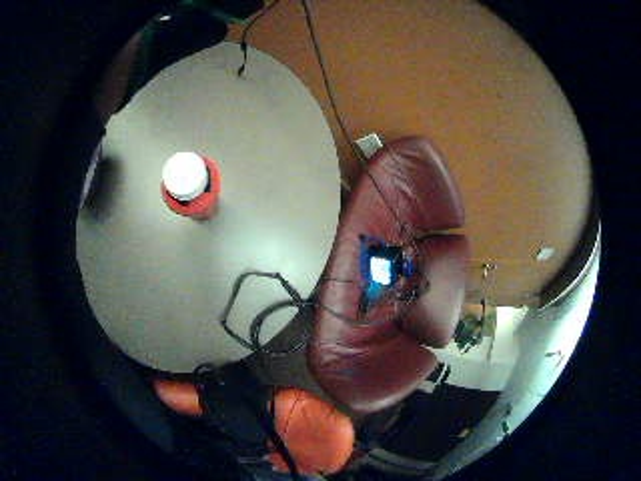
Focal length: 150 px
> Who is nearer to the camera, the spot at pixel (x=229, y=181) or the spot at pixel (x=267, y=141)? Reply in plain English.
The spot at pixel (x=229, y=181) sits closer.
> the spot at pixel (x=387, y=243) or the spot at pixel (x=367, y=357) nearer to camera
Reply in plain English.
Looks like the spot at pixel (x=367, y=357).
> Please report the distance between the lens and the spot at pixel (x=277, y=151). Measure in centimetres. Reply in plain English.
The spot at pixel (x=277, y=151) sits about 32.2 centimetres away.
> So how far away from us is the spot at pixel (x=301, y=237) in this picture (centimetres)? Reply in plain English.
The spot at pixel (x=301, y=237) sits about 36.4 centimetres away.
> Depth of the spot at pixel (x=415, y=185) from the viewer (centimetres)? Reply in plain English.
Around 54.1 centimetres.
